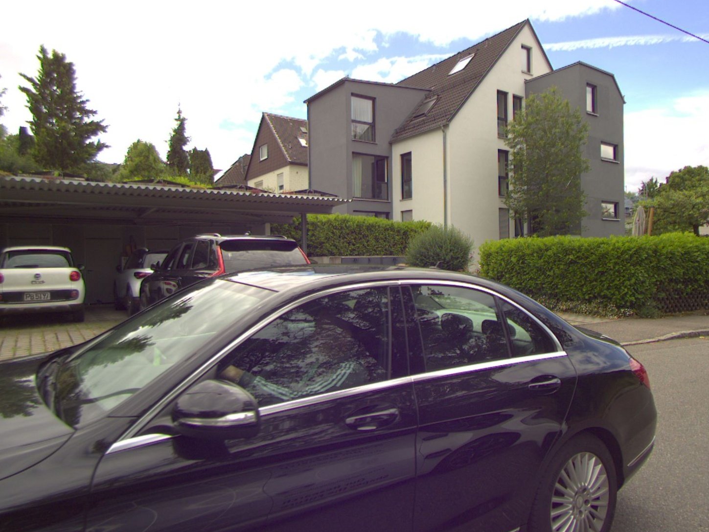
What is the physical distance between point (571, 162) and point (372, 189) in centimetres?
979

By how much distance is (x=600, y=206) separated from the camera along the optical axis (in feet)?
85.5

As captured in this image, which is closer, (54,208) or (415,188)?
(54,208)

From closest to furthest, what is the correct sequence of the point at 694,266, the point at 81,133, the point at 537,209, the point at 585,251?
the point at 585,251
the point at 694,266
the point at 537,209
the point at 81,133

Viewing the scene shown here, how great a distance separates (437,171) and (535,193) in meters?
4.51

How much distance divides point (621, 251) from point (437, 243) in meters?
6.77

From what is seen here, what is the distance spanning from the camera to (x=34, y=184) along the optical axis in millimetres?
10748

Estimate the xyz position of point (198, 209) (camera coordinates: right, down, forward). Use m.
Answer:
(-5.18, -1.79, 15.89)

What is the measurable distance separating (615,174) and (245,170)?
29737 millimetres

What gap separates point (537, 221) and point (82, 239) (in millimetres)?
18801

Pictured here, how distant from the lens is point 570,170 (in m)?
20.9

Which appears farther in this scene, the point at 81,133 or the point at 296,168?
the point at 296,168

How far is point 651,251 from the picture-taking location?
12087mm

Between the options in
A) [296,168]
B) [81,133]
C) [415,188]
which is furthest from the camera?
[296,168]

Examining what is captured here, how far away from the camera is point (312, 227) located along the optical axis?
2041 centimetres

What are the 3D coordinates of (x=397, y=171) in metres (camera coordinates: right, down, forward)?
(2.28, -4.80, 25.40)

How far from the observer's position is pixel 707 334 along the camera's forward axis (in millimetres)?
9680

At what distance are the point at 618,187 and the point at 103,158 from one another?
29.0 meters

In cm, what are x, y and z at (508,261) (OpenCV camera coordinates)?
(440, -12, 1387)

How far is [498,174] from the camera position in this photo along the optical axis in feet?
81.3

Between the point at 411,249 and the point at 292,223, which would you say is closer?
the point at 411,249

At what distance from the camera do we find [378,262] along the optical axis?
20.1m

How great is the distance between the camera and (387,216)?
25.8 meters
